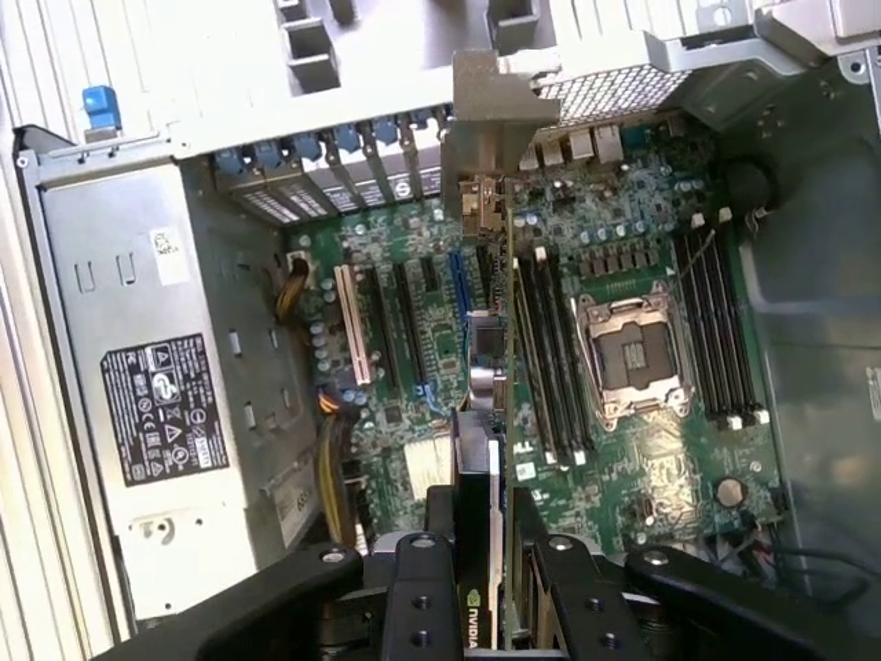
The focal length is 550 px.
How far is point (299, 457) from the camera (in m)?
0.348
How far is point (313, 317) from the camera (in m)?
0.394
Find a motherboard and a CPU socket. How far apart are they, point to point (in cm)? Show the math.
Motherboard: at (640, 437), depth ≈ 39.9 cm
CPU socket: at (631, 338), depth ≈ 39.7 cm
Difference across the image ≈ 7.3 cm
Depth difference = 39.9 − 39.7 = 0.2 cm
Distance = √(difference across the image² + depth difference²) = √(7.3² + 0.2²) = 7.3 cm
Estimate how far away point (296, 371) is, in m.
0.372
